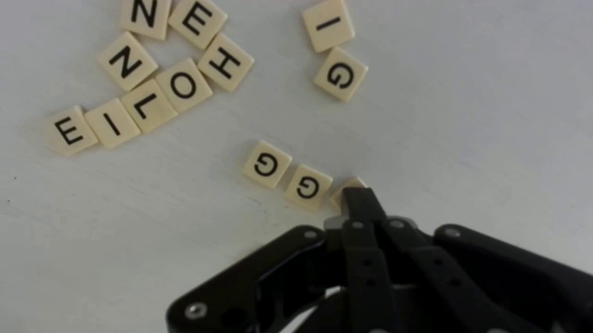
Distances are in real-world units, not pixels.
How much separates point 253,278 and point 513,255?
0.269ft

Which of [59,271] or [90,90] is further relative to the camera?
[59,271]

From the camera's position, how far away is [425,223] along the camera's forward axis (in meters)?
0.183

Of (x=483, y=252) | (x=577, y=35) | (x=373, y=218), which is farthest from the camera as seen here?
(x=577, y=35)

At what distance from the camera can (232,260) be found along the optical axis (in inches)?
7.22

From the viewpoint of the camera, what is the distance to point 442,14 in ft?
0.497

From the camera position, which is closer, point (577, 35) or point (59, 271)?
point (577, 35)

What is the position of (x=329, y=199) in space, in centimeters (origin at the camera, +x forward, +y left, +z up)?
(17.5, -1.6, -1.6)

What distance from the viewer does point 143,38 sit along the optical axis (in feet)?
0.487

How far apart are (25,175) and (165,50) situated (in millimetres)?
92

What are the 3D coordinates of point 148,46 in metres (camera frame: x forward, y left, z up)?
(0.149, 0.066, 0.054)

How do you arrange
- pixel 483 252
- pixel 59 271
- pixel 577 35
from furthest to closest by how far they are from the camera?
1. pixel 59 271
2. pixel 577 35
3. pixel 483 252

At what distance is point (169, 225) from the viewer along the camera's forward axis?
0.575ft

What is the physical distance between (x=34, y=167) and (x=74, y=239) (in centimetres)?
4.1

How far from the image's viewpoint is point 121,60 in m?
0.149

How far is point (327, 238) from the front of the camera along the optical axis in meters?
0.127

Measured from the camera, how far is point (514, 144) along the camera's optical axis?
0.563ft

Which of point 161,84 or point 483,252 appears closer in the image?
point 483,252

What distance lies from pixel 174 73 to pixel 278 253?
95 millimetres

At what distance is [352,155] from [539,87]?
0.310 ft

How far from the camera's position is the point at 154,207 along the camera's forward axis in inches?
6.77

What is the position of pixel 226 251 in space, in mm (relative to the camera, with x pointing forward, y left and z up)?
(181, 39, -44)

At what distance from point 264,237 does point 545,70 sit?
16.0 cm
